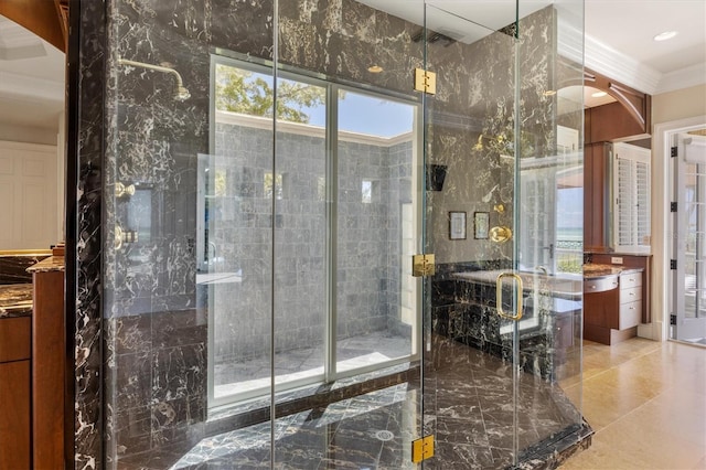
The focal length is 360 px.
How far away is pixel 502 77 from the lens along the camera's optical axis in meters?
3.06

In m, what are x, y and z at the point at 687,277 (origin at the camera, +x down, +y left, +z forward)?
(0.51, -4.00, 4.28)

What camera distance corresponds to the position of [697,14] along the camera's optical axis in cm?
290

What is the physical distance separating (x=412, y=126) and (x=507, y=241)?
4.33 ft

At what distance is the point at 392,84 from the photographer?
3.09m

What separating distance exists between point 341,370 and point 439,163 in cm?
198

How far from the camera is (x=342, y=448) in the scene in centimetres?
226

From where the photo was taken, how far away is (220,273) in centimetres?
248

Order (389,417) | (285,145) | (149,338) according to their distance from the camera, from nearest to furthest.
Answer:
(149,338) < (389,417) < (285,145)

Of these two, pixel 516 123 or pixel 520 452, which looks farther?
pixel 516 123

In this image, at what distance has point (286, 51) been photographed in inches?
103

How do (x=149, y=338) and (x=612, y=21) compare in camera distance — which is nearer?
(x=149, y=338)

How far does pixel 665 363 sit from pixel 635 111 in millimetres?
2793

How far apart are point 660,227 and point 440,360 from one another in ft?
10.9

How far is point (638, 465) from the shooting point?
6.70 feet

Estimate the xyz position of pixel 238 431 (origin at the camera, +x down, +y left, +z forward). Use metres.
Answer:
(1.29, 0.75, 2.35)

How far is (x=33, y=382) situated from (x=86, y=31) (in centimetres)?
149

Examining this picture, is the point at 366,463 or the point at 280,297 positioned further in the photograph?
the point at 280,297

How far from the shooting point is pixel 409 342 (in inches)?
133

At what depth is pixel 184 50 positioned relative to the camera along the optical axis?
2.06 meters

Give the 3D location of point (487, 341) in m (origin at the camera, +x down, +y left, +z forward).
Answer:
(0.93, -1.17, 3.12)

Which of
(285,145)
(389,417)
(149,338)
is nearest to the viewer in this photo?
(149,338)

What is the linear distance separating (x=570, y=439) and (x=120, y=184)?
2940 mm
